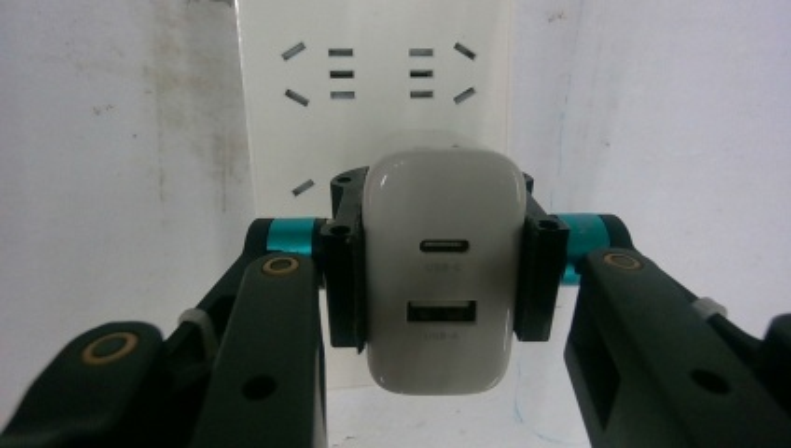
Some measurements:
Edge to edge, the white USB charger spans 0.03 m.
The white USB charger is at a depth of 0.09 m.
